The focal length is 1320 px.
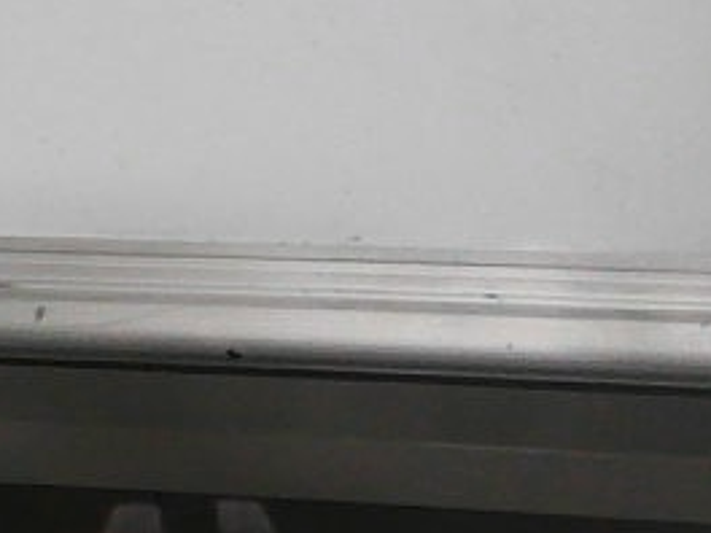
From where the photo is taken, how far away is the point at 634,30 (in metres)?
0.228

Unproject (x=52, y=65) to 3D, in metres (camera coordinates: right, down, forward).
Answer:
(-0.053, -0.036, 0.229)

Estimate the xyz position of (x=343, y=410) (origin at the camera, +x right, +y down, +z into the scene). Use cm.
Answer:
(-0.2, 2.5, 23.2)

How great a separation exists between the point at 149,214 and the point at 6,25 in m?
0.042

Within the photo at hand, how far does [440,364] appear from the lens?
225 millimetres

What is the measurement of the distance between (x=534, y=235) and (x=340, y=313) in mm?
35

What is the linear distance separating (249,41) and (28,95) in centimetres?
4.0

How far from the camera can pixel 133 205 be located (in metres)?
0.230

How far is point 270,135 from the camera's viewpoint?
229 mm

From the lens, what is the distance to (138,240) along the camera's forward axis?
0.230 m

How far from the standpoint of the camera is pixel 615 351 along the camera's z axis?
225mm

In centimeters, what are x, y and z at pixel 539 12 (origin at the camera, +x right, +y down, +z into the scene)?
(3.1, -4.3, 22.8)

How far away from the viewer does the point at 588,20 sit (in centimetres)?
22.8

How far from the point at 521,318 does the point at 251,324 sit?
4.5 cm

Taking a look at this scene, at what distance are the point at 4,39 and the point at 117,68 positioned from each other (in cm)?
2.1

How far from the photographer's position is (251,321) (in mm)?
227

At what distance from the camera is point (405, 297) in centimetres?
22.8

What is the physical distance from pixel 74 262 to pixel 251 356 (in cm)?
3.6
